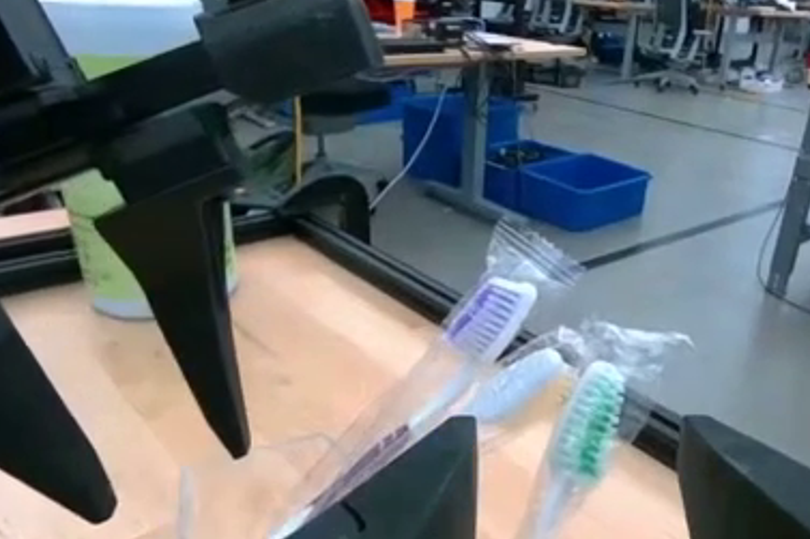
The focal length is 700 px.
How far must the end effector move forward until its tips are level with the green-bristled toothbrush at pixel <576, 462> (cm)?
4.8
